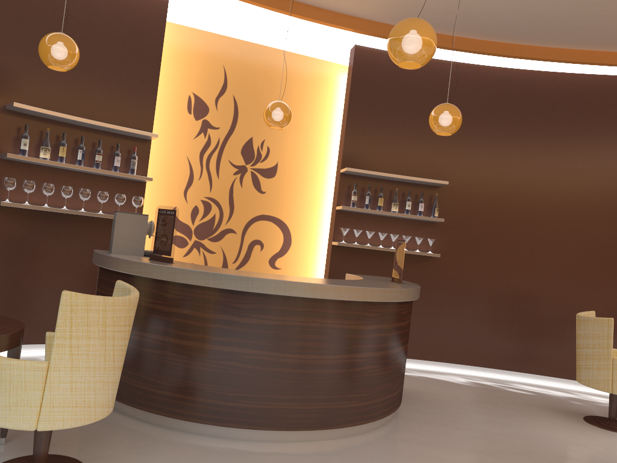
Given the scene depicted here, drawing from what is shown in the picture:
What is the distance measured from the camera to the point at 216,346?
3.56 meters

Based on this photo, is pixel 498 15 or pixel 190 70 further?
pixel 190 70

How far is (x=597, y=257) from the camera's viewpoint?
6396 millimetres

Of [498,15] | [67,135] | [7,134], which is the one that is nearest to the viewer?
[7,134]

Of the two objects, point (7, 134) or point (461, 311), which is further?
point (461, 311)

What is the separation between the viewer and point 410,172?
655cm

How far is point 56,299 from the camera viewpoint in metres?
5.19

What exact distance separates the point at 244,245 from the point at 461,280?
2741mm

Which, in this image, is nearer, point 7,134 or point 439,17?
point 7,134

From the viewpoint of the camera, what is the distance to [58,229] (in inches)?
203

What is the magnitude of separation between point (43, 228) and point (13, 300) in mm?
716

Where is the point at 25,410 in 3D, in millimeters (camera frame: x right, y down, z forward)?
(-1305, 824, 2465)

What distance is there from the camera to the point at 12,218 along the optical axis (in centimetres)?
490

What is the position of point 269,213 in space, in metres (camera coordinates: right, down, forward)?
(-0.51, -0.24, 6.89)

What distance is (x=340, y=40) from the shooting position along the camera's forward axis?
21.6 ft

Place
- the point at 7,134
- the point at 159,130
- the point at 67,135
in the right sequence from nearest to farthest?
the point at 7,134, the point at 67,135, the point at 159,130

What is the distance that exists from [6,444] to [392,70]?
544cm

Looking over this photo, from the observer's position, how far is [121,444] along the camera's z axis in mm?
3287

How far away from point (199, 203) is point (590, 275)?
4.80 m

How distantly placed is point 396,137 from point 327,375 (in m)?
3.67

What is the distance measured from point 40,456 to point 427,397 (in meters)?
3.57

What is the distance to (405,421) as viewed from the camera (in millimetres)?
4389

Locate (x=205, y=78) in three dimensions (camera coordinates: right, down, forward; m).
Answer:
(-1.27, -1.89, 6.57)
